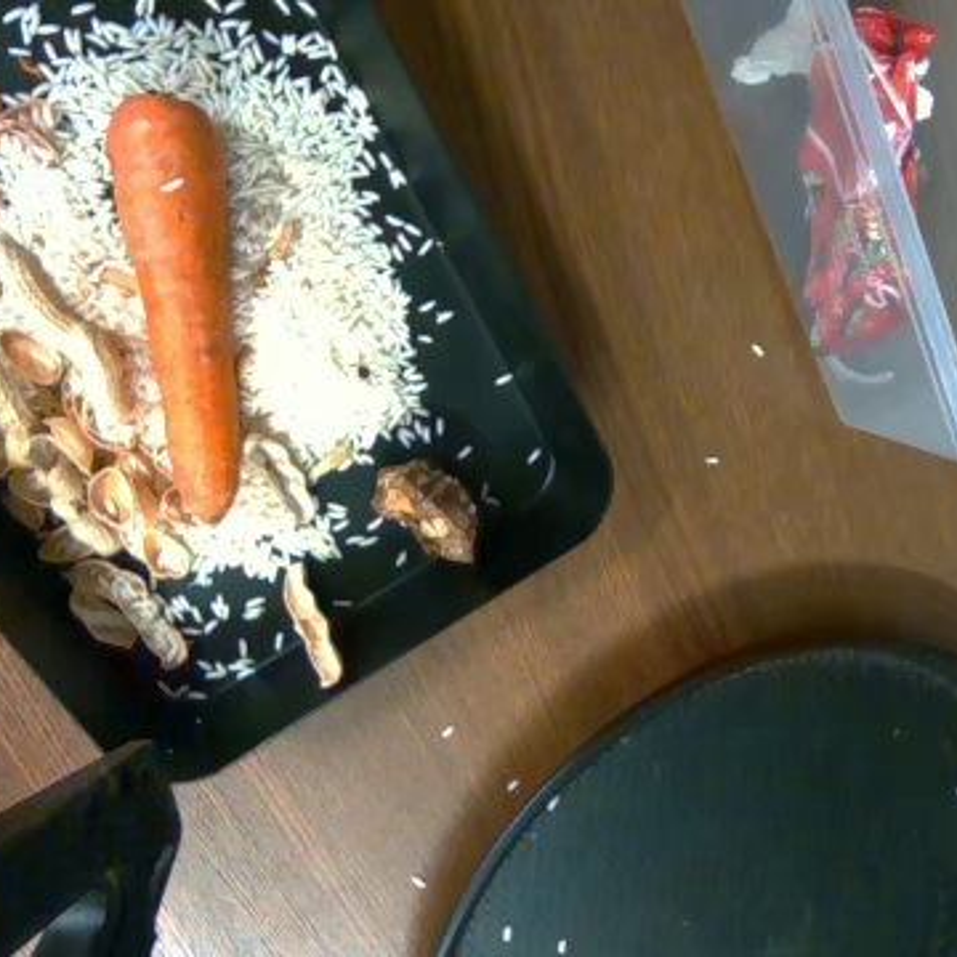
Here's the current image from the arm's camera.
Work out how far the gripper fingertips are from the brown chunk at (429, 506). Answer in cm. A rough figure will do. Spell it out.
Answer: Twenty-two centimetres.
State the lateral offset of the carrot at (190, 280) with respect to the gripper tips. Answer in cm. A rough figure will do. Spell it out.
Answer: Left: thirteen centimetres.
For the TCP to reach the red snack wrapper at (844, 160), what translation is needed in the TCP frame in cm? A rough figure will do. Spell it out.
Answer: Right: eight centimetres; up: four centimetres; forward: twenty-one centimetres.
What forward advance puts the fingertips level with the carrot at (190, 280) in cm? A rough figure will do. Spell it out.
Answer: Nineteen centimetres.
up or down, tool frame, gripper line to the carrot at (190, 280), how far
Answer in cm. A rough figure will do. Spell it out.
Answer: Up: one centimetre.
